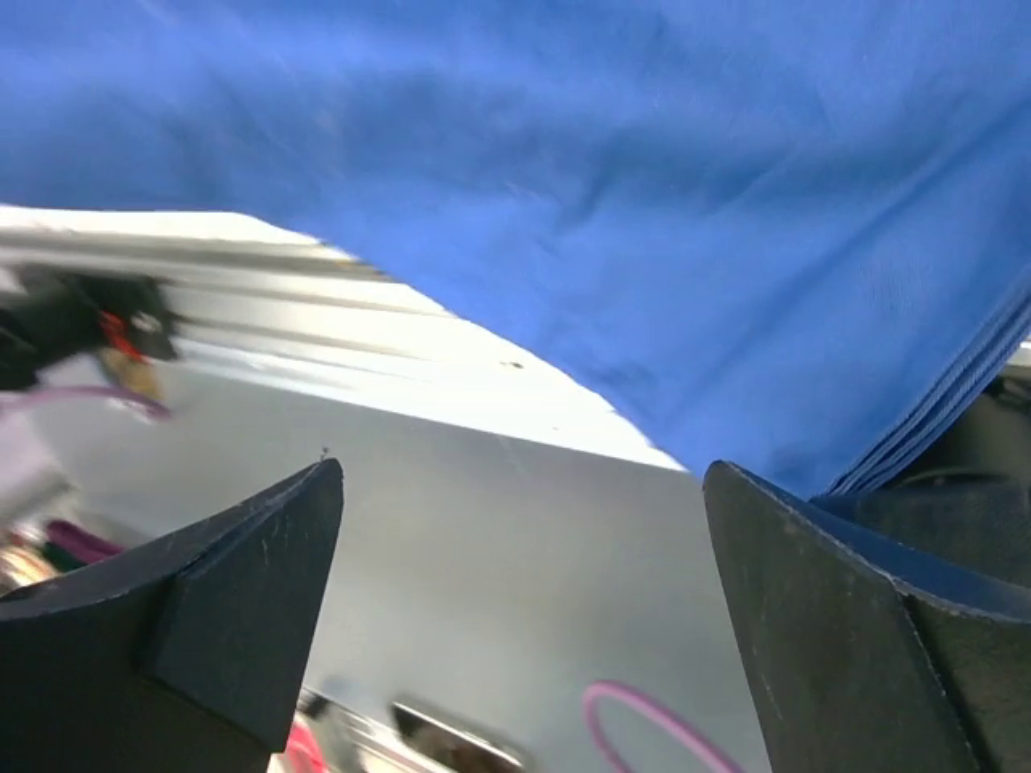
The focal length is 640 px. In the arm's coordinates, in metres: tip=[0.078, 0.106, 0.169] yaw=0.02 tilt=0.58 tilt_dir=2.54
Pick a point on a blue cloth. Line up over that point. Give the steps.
Blue cloth: pixel (746, 213)
Spot straight below the gripper: (699, 269)
Error right in the image ≈ 0.014 m
Error up in the image ≈ 0.025 m
Image right, in the arm's axes = (cos(yaw), sin(yaw)) = (cos(0.02), sin(0.02)) = (1.000, 0.020)
Image up, in the arm's axes = (-sin(yaw), cos(yaw)) = (-0.020, 1.000)
Move = error right * image right + error up * image up = 0.014 * (1.000, 0.020) + 0.025 * (-0.020, 1.000) = (0.013, 0.025) m
Goal = tip + move = (0.078, 0.106) + (0.013, 0.025) = (0.091, 0.131) m
Length of the move = sqrt(0.013^2 + 0.025^2) = 0.028 m
Lined up before moving (within 0.02 m)? 0.028 >= 0.02, so no
